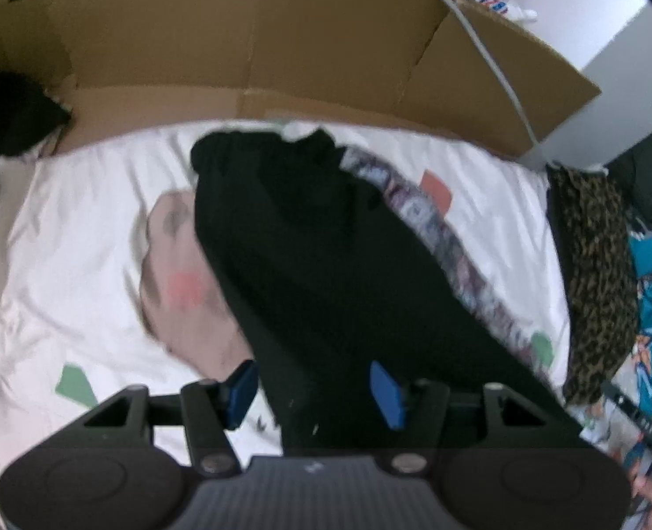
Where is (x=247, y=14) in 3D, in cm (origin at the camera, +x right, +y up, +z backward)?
(-7.6, 26.0, -25.2)

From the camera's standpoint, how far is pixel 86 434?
0.055 meters

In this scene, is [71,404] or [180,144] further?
[180,144]

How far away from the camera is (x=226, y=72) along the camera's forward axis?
325 millimetres

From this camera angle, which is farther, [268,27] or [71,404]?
[268,27]

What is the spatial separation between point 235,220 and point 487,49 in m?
0.356

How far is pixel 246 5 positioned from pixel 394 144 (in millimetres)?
218

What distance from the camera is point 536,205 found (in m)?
0.349

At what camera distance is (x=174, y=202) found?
26.1cm

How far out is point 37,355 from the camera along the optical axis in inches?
7.24

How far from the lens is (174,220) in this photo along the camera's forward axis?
0.257m

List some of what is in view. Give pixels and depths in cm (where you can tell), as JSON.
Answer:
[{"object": "black garment", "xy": [317, 253]}, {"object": "bed", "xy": [75, 226], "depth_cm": 22.9}]

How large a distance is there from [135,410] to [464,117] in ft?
1.606

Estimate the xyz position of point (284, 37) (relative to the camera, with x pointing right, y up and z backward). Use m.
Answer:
(-0.042, 0.251, -0.290)

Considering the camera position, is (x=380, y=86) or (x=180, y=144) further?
(x=380, y=86)

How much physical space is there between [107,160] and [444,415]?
334 mm

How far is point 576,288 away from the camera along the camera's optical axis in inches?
12.64

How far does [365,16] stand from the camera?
0.883ft
